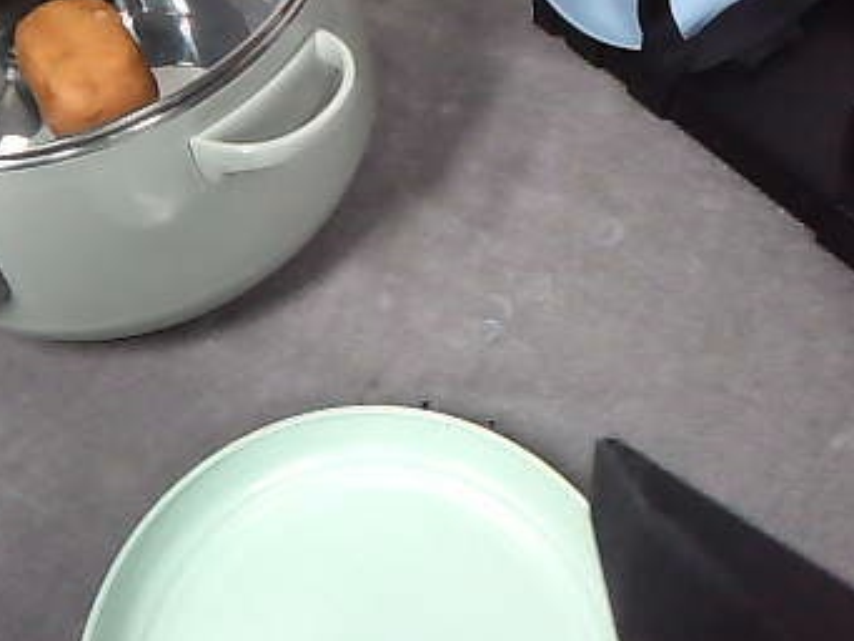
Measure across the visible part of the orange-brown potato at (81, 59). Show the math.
Physical size ≈ 4.9 cm
Edge pixels: (30, 84), (132, 36)
Apparent size = √((132 - 30)² + (84 - 36)²) = 113 px
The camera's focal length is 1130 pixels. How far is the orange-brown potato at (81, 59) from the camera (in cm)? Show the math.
Distance from the camera = focal length × physical size / apparent size = 1130 × 4.9 / 113 = 49.0 cm
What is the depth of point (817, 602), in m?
0.089
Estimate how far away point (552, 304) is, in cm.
48.2
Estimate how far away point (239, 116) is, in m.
0.419
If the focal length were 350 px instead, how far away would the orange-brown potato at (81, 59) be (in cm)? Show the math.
Distance from the camera = focal length × physical size / apparent size = 350 × 4.9 / 113 = 15.2 cm
